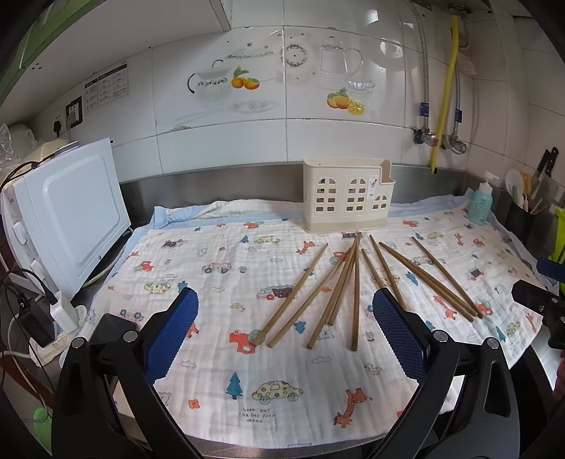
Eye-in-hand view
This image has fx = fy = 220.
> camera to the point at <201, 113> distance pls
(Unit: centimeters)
~43.8cm
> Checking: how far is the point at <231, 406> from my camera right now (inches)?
~6.3in
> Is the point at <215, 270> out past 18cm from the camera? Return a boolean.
True
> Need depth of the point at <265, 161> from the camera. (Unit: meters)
~0.518m
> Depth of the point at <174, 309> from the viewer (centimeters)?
~8.3cm
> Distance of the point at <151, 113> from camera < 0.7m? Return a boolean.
True
